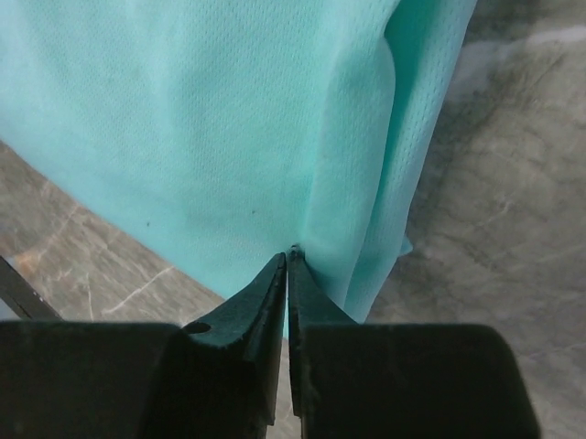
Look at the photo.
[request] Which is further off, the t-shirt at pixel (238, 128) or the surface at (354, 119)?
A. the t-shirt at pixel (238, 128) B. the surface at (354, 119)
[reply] A
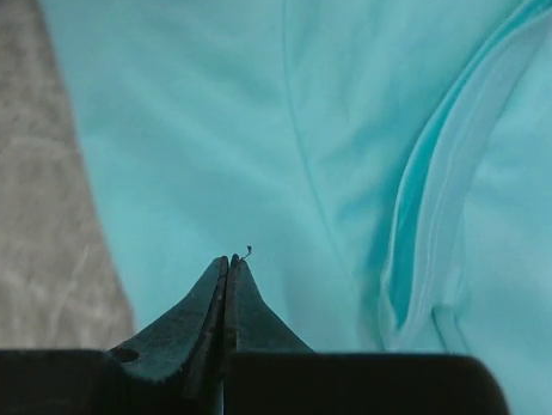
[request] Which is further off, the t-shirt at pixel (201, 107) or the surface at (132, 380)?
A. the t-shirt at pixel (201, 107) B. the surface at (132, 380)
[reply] A
